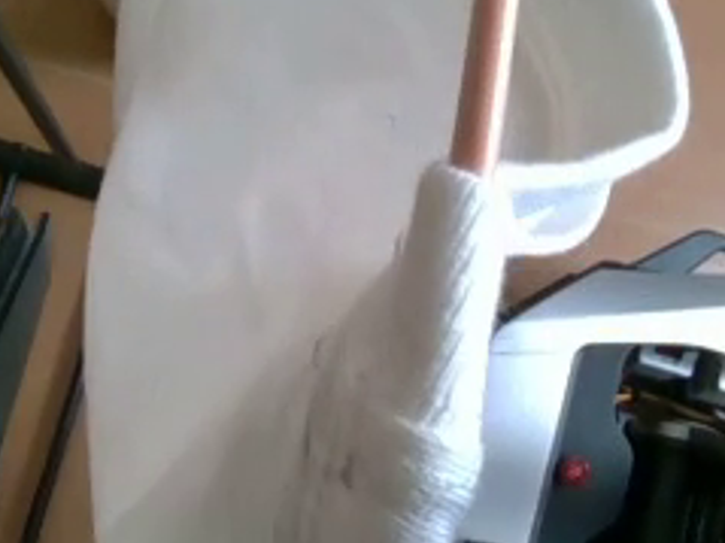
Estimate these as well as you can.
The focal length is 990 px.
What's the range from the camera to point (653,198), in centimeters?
135.5 centimeters
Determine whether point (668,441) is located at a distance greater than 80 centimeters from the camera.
yep
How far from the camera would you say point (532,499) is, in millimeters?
1024 millimeters
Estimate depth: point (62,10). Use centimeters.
133.1 centimeters
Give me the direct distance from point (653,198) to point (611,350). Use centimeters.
35.3 centimeters
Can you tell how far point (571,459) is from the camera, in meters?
1.045 meters
